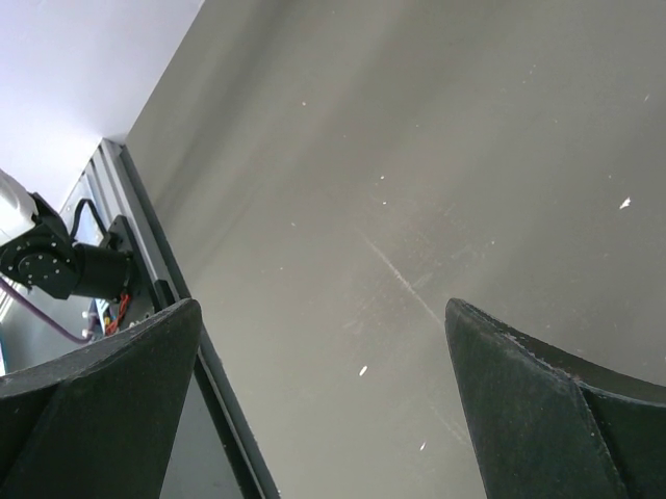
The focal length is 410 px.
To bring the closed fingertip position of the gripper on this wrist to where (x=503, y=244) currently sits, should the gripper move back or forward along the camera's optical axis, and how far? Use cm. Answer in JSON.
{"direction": "forward", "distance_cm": 9.6}

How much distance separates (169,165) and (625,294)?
50.3 cm

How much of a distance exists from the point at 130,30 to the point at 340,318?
0.587 meters

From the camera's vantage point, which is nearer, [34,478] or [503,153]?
[34,478]

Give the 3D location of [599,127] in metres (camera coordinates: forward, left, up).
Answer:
(0.226, -0.150, 0.071)

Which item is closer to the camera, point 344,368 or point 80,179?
point 344,368

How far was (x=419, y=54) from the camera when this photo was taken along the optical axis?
31.5 centimetres

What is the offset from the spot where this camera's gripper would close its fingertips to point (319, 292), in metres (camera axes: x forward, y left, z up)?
(0.177, 0.006, -0.011)

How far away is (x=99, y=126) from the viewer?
68.2 centimetres

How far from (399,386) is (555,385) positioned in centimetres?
19.8

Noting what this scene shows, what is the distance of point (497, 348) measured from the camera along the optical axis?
10.4 centimetres

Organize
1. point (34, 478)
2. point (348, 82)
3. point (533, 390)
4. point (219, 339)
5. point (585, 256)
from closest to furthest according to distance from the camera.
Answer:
1. point (34, 478)
2. point (533, 390)
3. point (585, 256)
4. point (348, 82)
5. point (219, 339)

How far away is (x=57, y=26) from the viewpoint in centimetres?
57.0

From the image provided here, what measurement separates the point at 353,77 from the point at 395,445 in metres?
0.293

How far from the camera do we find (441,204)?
0.277 m

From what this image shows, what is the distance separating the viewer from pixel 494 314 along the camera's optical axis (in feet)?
0.787

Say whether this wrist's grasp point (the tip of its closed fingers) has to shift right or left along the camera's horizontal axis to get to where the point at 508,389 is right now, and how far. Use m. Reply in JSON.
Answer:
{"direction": "right", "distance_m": 0.046}

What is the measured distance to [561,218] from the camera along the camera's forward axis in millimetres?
229

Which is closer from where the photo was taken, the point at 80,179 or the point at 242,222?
the point at 242,222

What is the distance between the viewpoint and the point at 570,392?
0.241 feet

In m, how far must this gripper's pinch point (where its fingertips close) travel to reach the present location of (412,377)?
0.140

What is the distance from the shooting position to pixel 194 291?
1.421ft

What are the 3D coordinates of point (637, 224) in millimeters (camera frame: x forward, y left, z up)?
(206, -156, 15)

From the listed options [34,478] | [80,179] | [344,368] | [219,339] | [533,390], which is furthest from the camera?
[80,179]

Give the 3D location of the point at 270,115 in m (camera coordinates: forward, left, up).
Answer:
(0.417, 0.064, 0.141)

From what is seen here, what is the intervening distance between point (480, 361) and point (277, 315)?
252 millimetres

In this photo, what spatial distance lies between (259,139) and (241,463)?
0.304m
